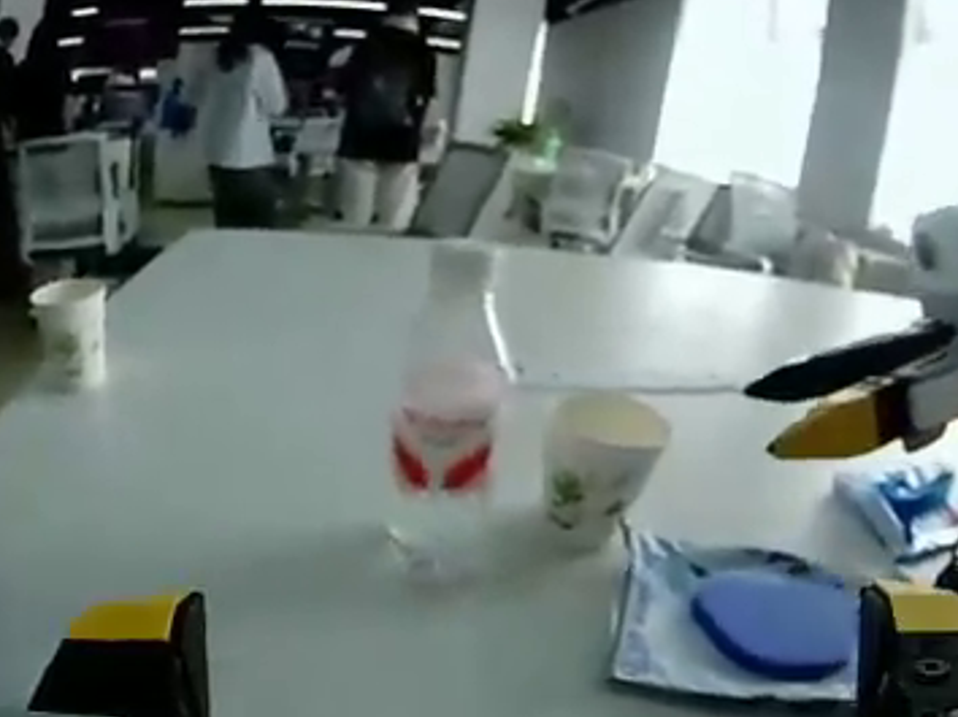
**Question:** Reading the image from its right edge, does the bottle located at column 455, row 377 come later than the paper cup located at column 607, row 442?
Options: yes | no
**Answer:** yes

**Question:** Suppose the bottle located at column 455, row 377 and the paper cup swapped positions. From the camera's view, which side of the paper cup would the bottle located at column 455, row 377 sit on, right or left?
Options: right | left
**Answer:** right

